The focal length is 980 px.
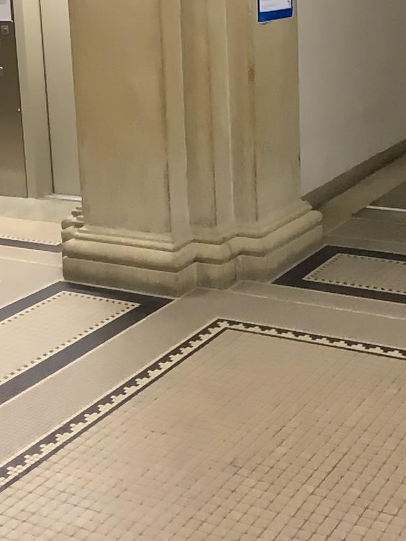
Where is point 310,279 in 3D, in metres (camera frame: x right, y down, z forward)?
(0.53, 0.04, 4.88)

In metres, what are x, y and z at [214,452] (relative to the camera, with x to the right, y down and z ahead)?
(0.04, 0.59, 3.33)

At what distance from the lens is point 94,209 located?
4.97 meters

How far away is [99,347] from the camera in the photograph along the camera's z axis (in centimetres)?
422

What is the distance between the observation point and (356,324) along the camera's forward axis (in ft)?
14.2

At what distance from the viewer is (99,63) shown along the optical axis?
4.67m

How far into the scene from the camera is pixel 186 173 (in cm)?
489

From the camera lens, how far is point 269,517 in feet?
9.68

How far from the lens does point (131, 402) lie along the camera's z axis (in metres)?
3.71

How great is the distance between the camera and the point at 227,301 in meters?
4.68

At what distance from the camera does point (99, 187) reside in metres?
4.91
